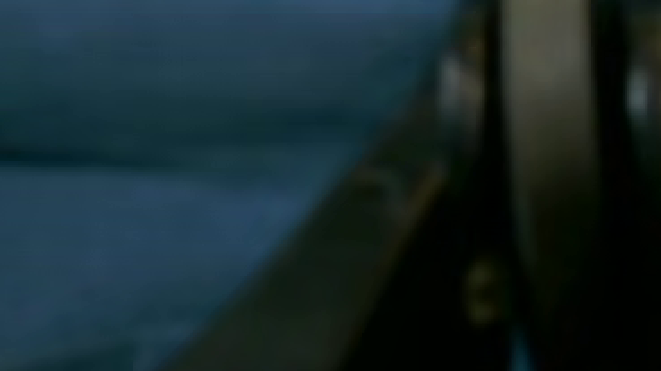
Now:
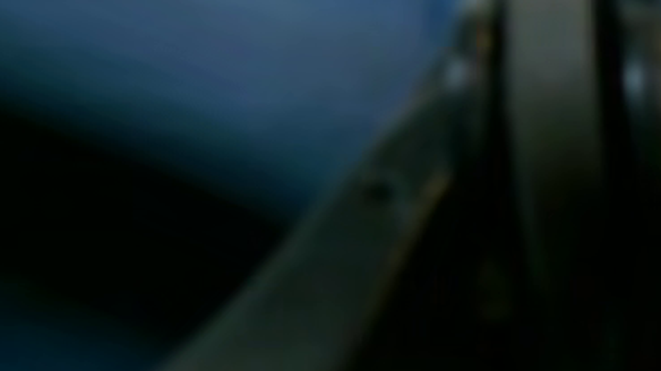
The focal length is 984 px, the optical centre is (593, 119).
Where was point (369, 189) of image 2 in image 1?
on the gripper
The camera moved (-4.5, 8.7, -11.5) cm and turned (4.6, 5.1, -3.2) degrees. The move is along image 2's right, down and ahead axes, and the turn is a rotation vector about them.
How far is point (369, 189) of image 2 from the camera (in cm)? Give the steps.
Same point in image 1: it moves with the camera, so can't triangulate
Depth by eye ≈ 8.6 cm
